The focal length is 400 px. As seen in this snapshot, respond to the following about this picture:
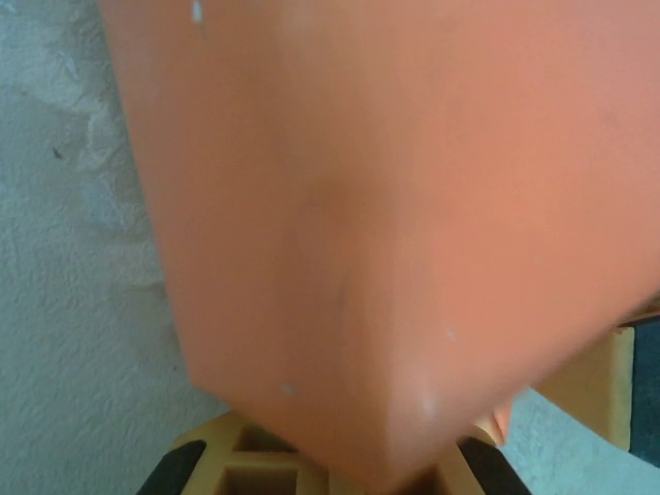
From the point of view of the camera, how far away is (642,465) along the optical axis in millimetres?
202

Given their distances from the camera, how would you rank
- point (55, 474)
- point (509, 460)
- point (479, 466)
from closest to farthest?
point (479, 466) → point (55, 474) → point (509, 460)

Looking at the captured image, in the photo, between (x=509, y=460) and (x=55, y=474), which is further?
(x=509, y=460)

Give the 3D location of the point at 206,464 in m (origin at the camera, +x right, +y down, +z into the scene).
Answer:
(-0.017, 0.032, 0.058)

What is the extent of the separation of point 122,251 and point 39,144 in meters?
0.026

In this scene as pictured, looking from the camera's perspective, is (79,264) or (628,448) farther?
(628,448)

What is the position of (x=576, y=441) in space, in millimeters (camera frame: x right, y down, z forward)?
(109, 85, 172)

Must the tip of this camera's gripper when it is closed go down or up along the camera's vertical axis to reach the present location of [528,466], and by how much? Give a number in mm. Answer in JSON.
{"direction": "down", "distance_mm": 51}

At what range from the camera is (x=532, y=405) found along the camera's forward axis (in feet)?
0.515

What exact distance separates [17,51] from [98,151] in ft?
0.076

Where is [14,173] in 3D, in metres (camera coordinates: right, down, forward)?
(-0.060, -0.014, 0.077)

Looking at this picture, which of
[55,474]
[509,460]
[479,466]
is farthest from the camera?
[509,460]

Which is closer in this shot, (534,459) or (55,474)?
(55,474)

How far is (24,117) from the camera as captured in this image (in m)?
0.079

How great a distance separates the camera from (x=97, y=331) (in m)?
0.082

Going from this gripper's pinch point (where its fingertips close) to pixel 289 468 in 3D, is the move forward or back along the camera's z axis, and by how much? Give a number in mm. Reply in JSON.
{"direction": "back", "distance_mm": 35}

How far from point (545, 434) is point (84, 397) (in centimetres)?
16.5

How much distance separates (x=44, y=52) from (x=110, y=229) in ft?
0.125

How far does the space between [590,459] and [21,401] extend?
21.2 centimetres

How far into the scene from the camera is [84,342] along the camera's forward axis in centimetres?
8.1

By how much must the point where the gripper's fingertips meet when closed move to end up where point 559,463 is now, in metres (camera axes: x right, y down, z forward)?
(0.096, 0.056, 0.070)

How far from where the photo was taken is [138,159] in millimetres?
84

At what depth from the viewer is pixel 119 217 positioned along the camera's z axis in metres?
0.086

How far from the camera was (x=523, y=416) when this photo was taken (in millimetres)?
154

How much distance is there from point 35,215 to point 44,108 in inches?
0.86

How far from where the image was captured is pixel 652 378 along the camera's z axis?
0.110 metres

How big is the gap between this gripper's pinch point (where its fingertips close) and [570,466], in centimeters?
14.0
